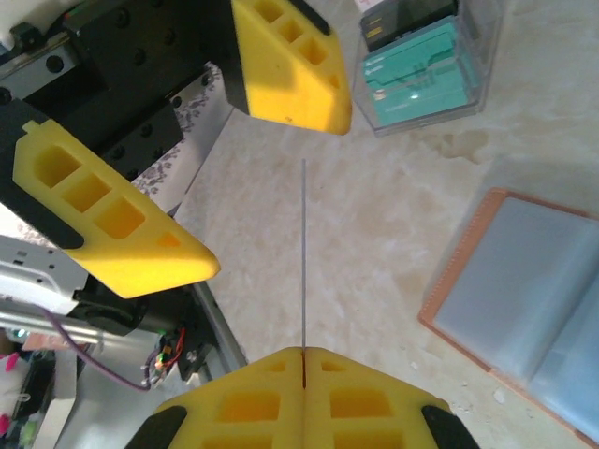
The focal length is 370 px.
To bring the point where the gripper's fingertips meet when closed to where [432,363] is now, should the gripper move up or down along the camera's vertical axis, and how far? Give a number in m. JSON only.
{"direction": "down", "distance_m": 0.052}

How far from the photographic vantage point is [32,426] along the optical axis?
2.439 feet

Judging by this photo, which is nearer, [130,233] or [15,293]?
[130,233]

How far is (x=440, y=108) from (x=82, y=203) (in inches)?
11.02

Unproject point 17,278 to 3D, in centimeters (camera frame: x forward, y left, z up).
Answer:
(37.0, 28.7, -5.1)

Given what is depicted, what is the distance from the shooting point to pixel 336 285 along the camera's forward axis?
0.328 m

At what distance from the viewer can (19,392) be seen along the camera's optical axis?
2.370ft

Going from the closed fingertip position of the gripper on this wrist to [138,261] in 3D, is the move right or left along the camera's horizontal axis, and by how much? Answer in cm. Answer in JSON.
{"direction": "left", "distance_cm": 4.6}

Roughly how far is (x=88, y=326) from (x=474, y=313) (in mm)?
728

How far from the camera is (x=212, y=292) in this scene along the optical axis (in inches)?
19.42

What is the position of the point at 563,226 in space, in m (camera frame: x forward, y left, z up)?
(0.202, -0.146, 0.001)

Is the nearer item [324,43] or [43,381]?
[324,43]

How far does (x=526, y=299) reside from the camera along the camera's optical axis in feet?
0.666

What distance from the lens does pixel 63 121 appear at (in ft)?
0.430

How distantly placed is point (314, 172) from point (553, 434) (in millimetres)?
311

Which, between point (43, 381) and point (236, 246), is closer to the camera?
point (236, 246)

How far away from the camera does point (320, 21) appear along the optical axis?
14.5cm

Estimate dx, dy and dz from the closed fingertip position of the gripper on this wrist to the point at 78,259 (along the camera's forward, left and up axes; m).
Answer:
(0.006, 0.061, 0.027)

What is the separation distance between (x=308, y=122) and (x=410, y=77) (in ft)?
0.620

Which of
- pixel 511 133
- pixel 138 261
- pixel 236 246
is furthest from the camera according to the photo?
pixel 236 246

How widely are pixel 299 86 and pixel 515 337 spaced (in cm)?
17.4

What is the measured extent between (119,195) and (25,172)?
2.5 centimetres

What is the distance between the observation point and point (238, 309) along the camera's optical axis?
0.431 m

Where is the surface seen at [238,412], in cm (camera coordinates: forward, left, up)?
(7.2, 1.2, -3.6)

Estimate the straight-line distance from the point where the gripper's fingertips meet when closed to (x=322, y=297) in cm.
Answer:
24.4

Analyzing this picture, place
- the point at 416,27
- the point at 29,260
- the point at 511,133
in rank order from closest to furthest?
the point at 511,133 → the point at 416,27 → the point at 29,260

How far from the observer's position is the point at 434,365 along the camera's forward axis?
236mm
